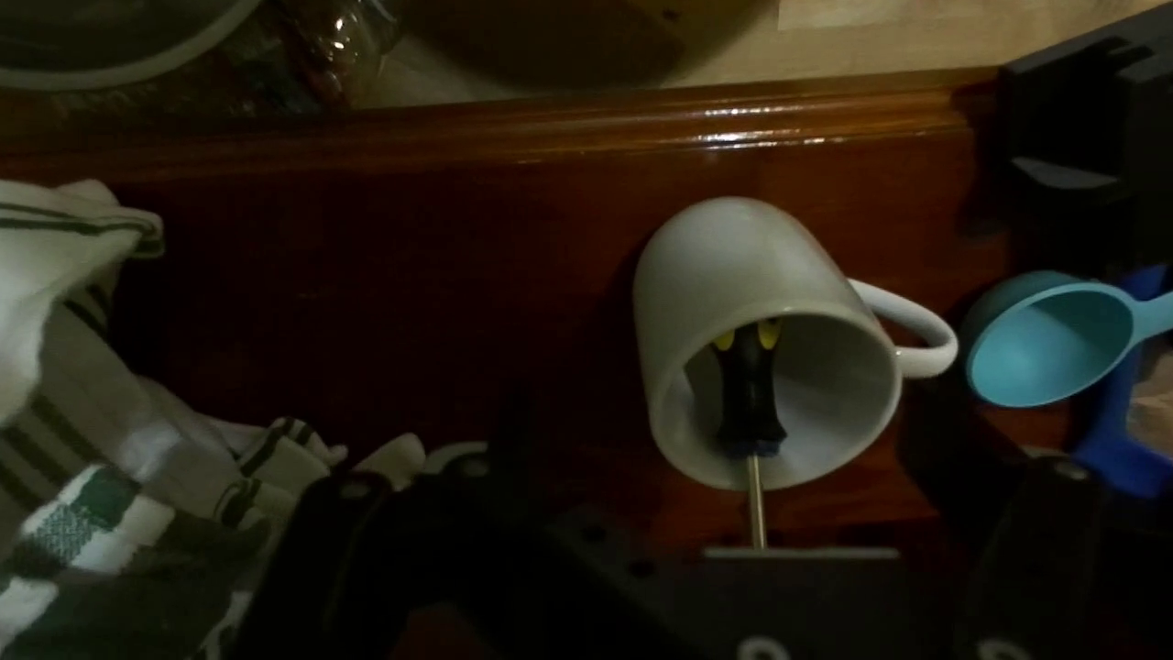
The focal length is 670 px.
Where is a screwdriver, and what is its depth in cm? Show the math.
Pixel: (748, 393)
Edges: (717, 436), (784, 432)
Span in pixels = √((784 − 717)² + (436 − 432)²) = 67 px
Actual span ≈ 2.4 cm
Depth = focal length × actual span ÷ span in pixels = 670 × 2.4 ÷ 67 = 24.0 cm
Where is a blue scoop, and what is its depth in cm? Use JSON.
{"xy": [1044, 354], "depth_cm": 32.4}
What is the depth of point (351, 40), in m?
0.363
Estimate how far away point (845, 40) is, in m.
0.400
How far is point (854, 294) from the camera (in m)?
0.224
